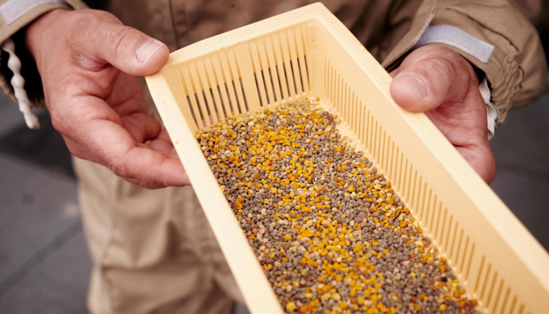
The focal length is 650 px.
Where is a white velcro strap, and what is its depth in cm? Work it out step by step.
Position in the image: (457, 40)
Endpoints: (425, 31), (493, 51)
Span in the image = √((493 − 425)² + (51 − 31)²) = 71 px
Actual span ≈ 7.5 cm
Depth = focal length × actual span ÷ span in the image = 650 × 7.5 ÷ 71 = 68.7 cm
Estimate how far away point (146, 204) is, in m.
0.88
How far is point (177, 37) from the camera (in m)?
0.76
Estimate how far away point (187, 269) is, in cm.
94.8
